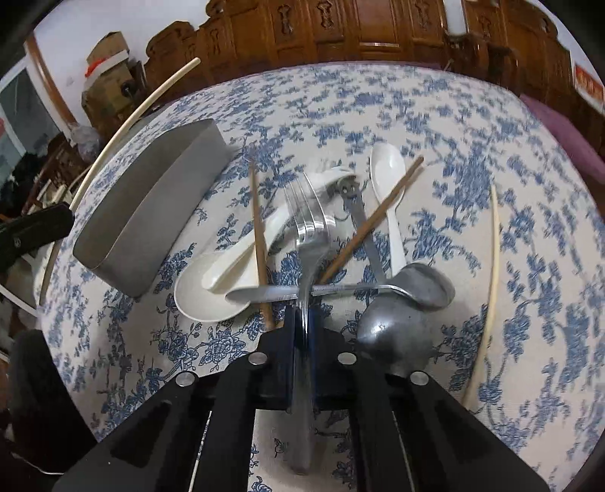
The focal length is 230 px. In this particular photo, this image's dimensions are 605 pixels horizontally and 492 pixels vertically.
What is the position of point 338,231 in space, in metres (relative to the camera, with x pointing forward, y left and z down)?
(0.166, -0.027, -0.018)

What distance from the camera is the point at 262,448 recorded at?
3.85 inches

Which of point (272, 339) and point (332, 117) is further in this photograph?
point (332, 117)

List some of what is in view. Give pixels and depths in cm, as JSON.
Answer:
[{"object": "blue flowered cloth", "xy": [472, 114], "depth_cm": 22.7}, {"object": "brown chopstick", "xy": [372, 223], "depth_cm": 15.4}, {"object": "metal fork", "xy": [307, 242], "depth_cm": 13.9}, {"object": "metal spoon", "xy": [423, 284], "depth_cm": 11.7}]

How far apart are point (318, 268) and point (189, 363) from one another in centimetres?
10.9

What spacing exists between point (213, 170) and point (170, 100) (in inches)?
71.37

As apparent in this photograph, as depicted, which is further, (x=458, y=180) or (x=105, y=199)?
(x=105, y=199)

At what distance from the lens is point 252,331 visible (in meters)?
0.139

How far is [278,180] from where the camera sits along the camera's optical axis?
0.212 metres

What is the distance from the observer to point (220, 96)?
1.559 ft

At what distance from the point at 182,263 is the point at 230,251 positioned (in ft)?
0.200

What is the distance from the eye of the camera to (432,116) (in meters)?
0.232

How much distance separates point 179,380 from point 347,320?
96 millimetres

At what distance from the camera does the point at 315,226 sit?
14.1 cm

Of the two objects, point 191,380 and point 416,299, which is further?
point 416,299

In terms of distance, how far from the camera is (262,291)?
0.459 feet

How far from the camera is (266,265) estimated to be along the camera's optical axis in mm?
152

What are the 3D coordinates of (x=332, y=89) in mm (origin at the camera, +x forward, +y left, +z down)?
(331, -54, -292)
